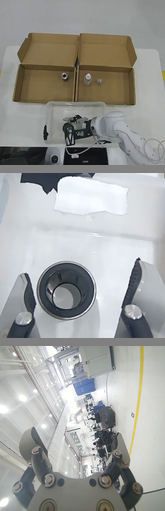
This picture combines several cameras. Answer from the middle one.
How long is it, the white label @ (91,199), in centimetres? 7.1 centimetres, roughly.
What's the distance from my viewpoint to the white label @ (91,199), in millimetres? Maybe 180 millimetres.
